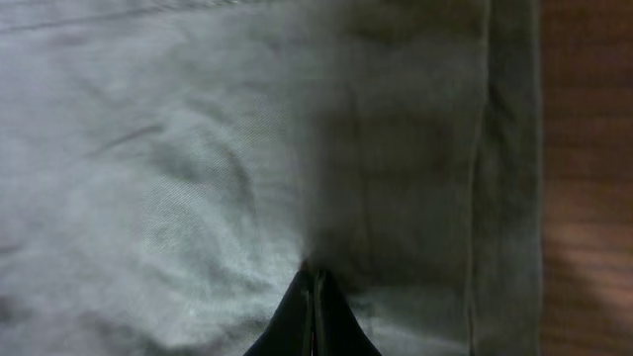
Query: camera to the surface at x=337, y=277 distance pls
Result: 99 mm.
Query: camera to the surface at x=372, y=78 distance pls
Result: 84 mm.
Query: camera to the surface at x=165, y=58 distance pls
Result: 96 mm.
Query: camera to the surface at x=158, y=45 distance pls
Result: 96 mm.
Query: camera to the surface at x=177, y=92 distance pls
Result: 98 mm.
Query: camera to the surface at x=520, y=112 distance pls
Result: 79 mm.
Query: What's the distance to the surface at x=350, y=77 from the camera position?
Result: 86 mm.
